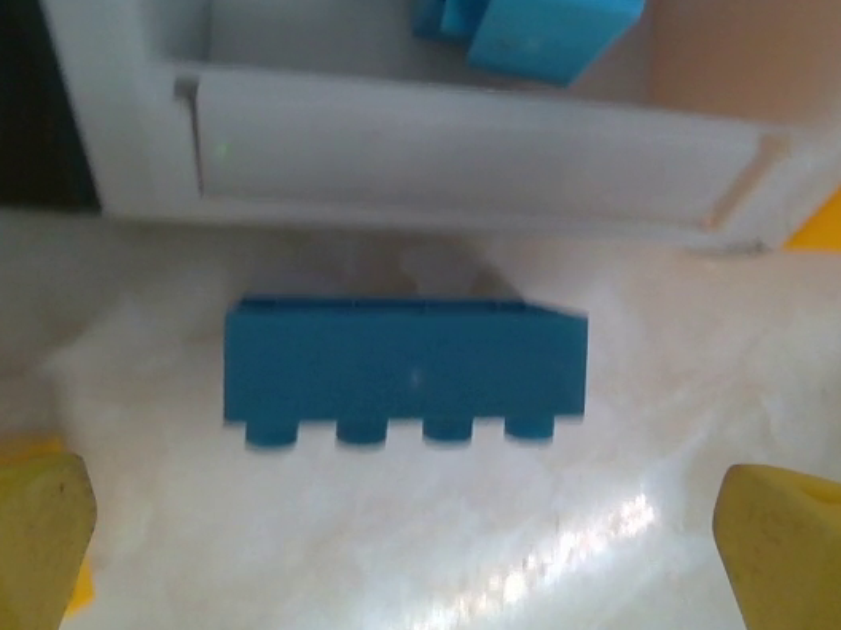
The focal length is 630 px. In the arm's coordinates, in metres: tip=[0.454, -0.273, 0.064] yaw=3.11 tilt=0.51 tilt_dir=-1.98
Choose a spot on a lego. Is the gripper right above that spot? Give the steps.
Lego: pixel (352, 361)
Spot straight below the gripper: (385, 457)
Gap right in the image ≈ -0.007 m
Gap up in the image ≈ 0.018 m
Image right, in the arm's axes = (cos(yaw), sin(yaw)) = (cos(3.11), sin(3.11)) = (-1.000, 0.032)
Image up, in the arm's axes = (-sin(yaw), cos(yaw)) = (-0.032, -1.000)
Move = gap right × image right + gap up × image up = -0.007 × (-1.000, 0.032) + 0.018 × (-0.032, -1.000) = (0.006, -0.018) m
New position = tip + move = (0.454, -0.273) + (0.006, -0.018) = (0.460, -0.291) m
Length of the move = √(0.006² + (-0.018)²) = 0.019 m
Lined up (within 0.02 m)? 0.019 < 0.02, so yes
